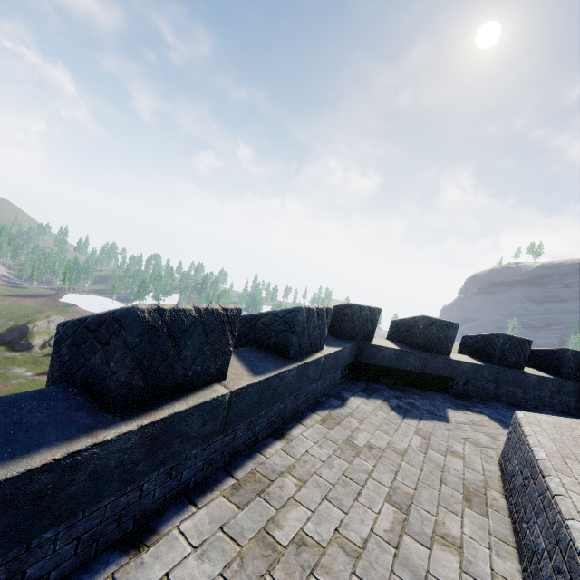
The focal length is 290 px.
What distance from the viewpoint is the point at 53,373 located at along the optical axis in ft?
9.55

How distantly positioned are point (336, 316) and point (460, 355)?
490 cm

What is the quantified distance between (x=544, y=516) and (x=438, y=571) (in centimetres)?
123

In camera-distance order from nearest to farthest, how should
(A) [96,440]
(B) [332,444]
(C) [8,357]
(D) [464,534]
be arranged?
(A) [96,440] → (D) [464,534] → (B) [332,444] → (C) [8,357]

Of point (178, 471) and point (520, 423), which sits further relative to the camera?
point (520, 423)

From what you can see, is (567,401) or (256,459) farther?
(567,401)

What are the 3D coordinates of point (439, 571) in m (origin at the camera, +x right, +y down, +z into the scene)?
(1.47, 2.78, 2.87)

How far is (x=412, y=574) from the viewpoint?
2766 mm

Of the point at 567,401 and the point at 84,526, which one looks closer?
the point at 84,526

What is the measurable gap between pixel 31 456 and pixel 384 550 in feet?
10.6

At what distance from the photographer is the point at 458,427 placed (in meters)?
6.38

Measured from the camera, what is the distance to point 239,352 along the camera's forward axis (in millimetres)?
4562

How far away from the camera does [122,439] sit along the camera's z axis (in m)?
2.20

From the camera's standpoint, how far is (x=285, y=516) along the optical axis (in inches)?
121

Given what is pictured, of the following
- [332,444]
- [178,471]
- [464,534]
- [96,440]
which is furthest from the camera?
[332,444]

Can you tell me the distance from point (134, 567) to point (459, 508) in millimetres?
3843

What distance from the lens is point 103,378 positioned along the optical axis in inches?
96.3

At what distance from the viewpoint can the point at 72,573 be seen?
214 cm

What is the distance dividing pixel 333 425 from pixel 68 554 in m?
3.95

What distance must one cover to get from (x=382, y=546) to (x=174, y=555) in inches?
80.7

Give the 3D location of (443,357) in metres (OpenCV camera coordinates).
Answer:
(4.44, 1.95, 8.38)

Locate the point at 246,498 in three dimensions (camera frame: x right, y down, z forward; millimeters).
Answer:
(-481, 2286, 3174)

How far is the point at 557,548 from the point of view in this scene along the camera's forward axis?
2543 mm
